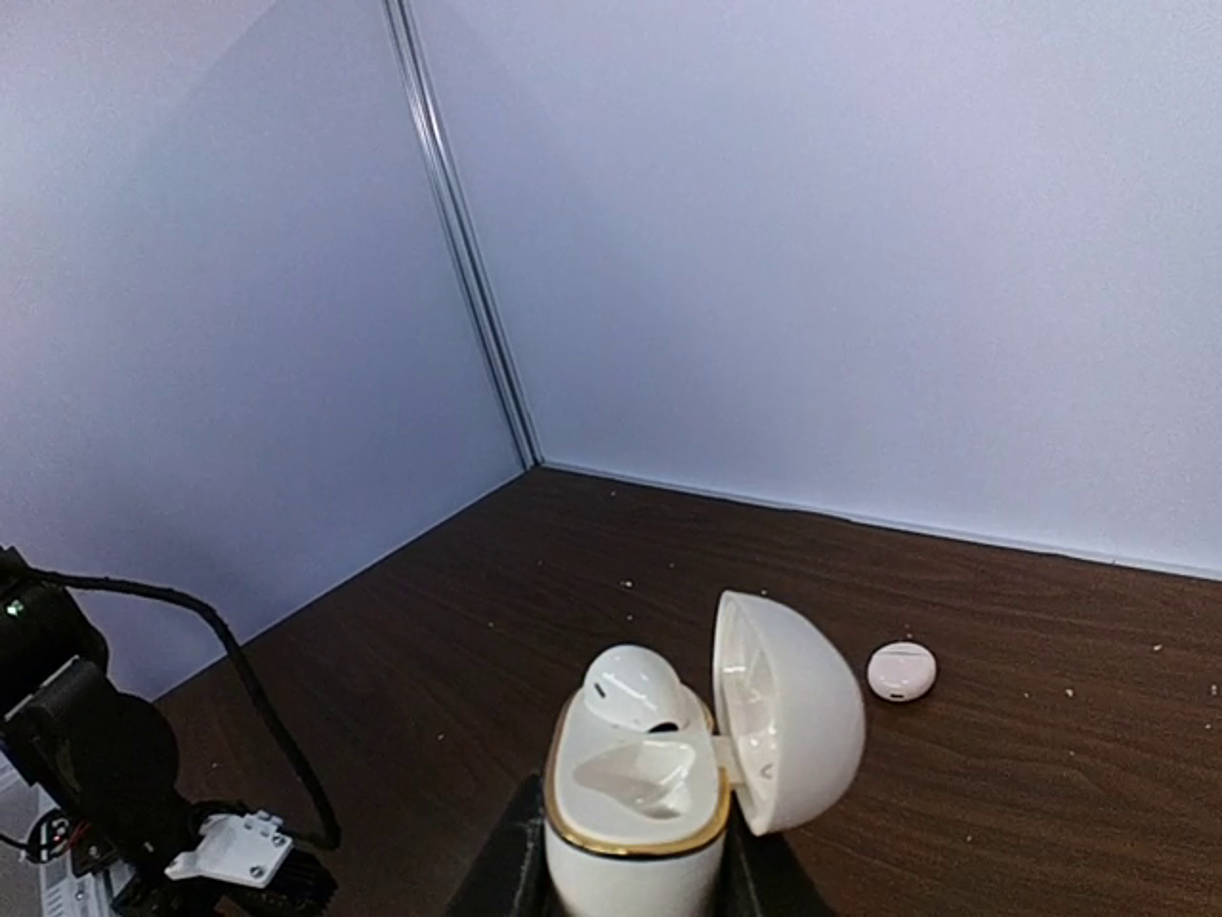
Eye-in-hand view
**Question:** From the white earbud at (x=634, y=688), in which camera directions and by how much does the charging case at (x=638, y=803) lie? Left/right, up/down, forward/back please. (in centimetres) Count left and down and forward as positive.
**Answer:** (0.0, 0.9, -1.8)

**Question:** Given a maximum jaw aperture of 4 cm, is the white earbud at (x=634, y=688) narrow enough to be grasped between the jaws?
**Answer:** yes

